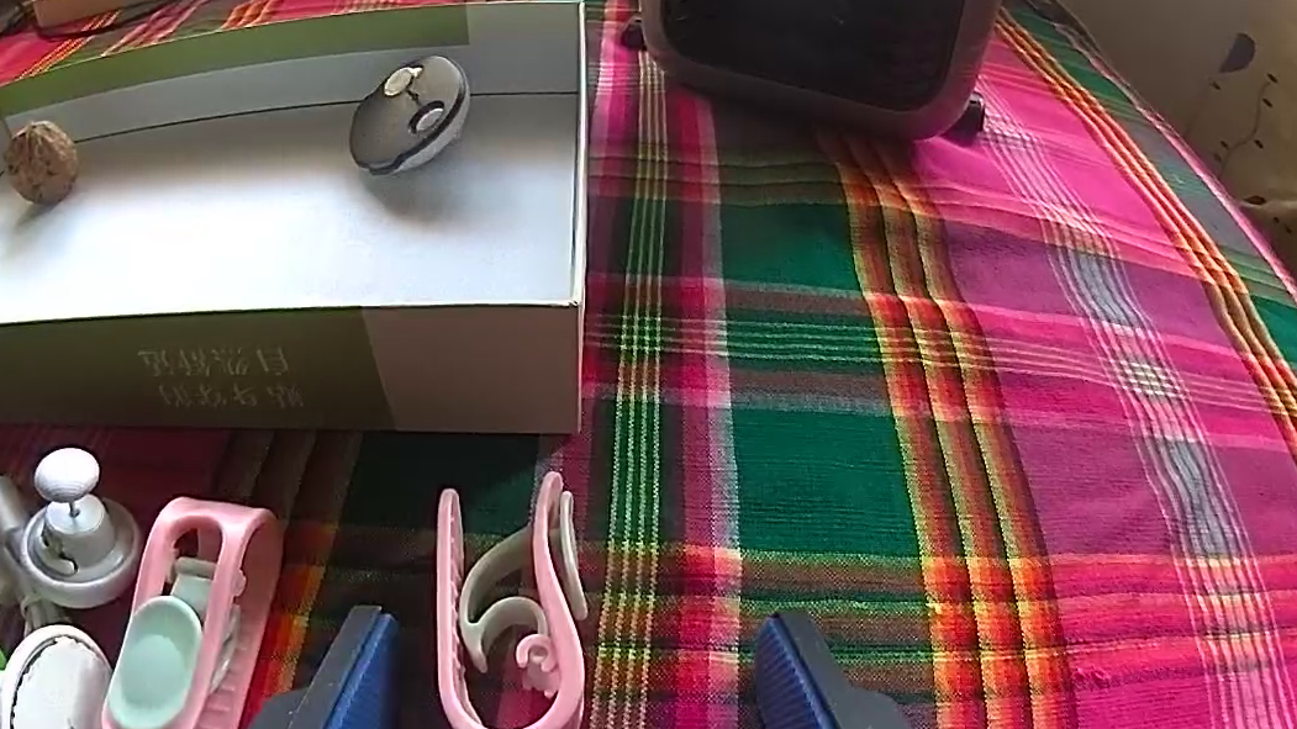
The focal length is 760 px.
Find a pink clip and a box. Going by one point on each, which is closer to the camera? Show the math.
Pink clip: pixel (470, 621), depth ≈ 11.9 cm
Box: pixel (217, 270), depth ≈ 18.7 cm
Depths: 11.9 < 18.7
Closer: pink clip
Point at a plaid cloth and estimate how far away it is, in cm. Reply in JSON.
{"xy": [1006, 403], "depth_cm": 15.9}
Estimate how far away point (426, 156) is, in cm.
20.3
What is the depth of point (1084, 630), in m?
0.12
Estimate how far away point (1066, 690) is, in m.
0.12
